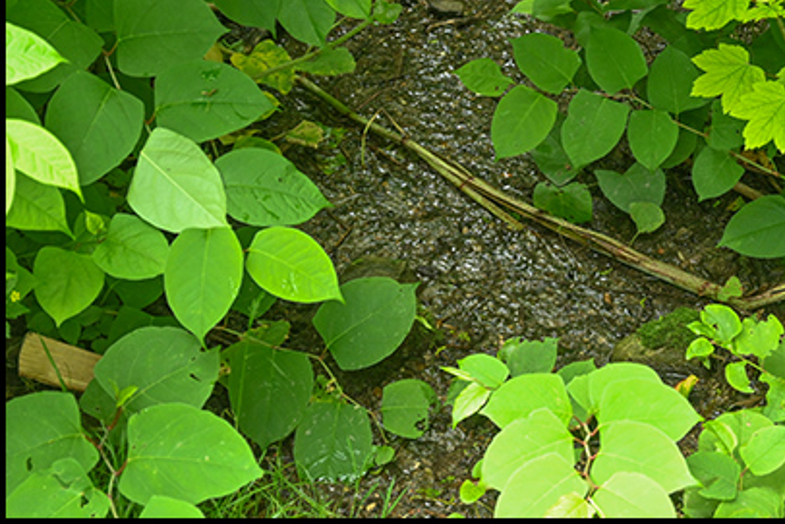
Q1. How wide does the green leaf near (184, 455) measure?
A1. I'd estimate 10.7 cm.

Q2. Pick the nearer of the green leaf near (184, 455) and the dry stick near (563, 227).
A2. The green leaf.

